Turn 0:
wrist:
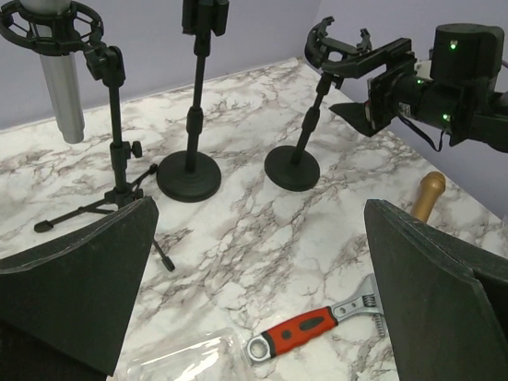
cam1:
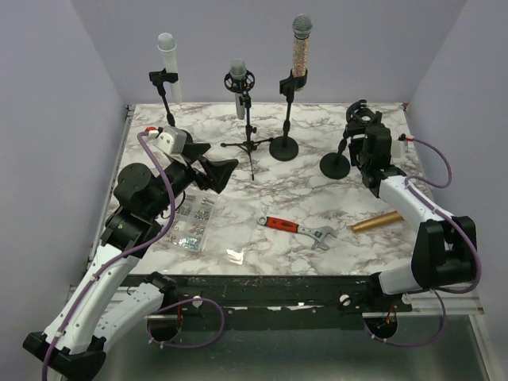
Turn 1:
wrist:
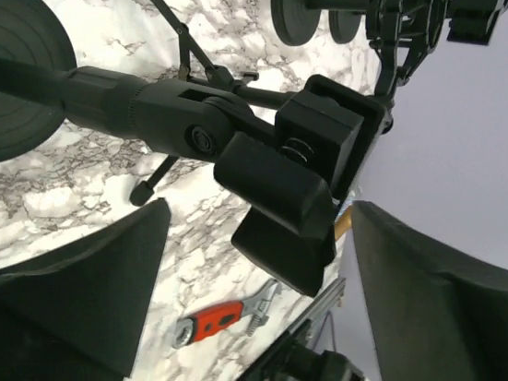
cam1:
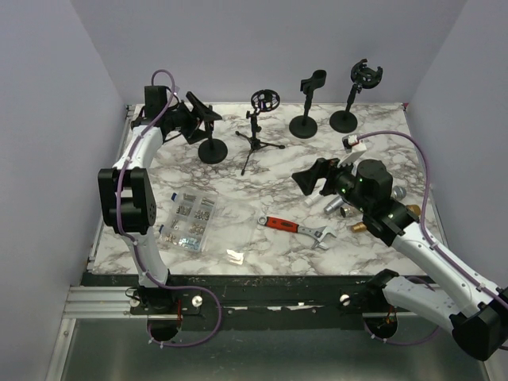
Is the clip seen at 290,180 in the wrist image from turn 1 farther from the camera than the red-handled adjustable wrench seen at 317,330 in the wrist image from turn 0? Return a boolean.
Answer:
False
